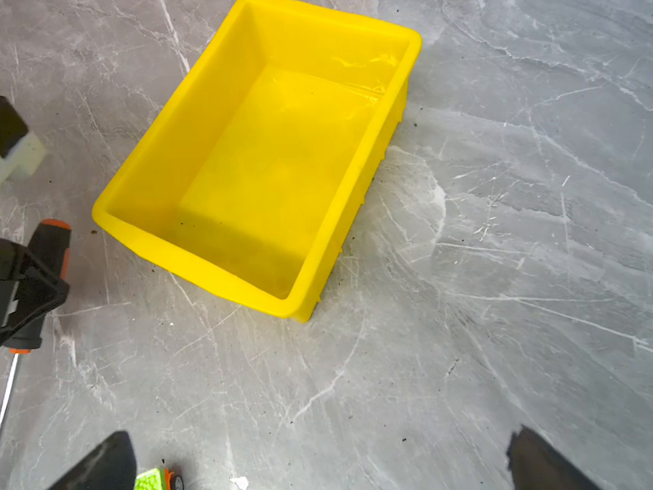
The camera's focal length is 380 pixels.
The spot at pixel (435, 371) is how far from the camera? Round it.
Close to 11 in.
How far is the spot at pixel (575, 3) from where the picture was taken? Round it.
15 in, roughly.
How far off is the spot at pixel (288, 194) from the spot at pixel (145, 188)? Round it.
Approximately 5 in.
